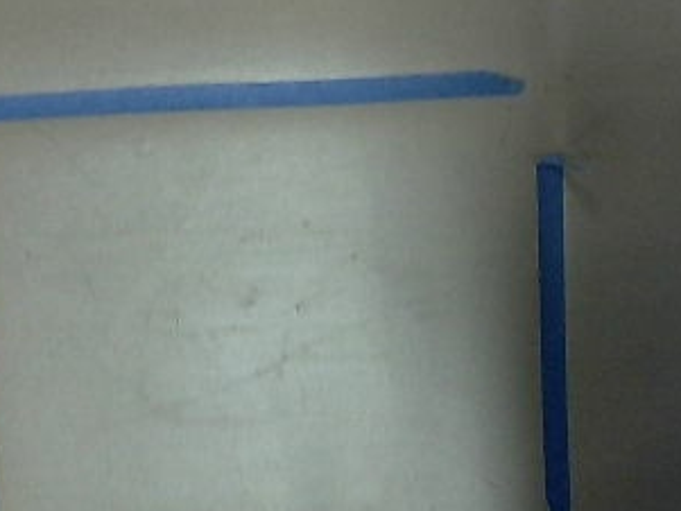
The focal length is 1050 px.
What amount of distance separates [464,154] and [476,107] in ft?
0.062

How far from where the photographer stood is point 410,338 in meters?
0.424

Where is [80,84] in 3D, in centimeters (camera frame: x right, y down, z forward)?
(-10.1, -6.7, 42.1)

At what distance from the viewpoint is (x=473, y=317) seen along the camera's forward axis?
0.418 m

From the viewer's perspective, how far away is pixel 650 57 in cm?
38.9

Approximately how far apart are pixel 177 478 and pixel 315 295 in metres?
0.099

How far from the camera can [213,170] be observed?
0.421 meters

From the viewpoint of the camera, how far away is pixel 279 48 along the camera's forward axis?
40.8 centimetres

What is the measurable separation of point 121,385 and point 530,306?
0.171 m

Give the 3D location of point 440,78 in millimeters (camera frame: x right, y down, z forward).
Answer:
(38, -69, 401)

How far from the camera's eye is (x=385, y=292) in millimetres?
421

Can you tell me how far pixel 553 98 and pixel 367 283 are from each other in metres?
0.104

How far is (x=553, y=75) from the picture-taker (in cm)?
39.5

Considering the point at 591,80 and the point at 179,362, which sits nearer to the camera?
the point at 591,80

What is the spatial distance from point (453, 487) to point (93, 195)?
0.188 meters

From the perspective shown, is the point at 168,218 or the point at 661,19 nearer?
the point at 661,19

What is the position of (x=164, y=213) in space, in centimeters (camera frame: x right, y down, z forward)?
(-7.0, -1.7, 42.7)

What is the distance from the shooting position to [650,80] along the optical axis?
0.391 m

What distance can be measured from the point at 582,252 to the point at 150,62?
0.185 m

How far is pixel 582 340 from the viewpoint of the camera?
0.414 metres
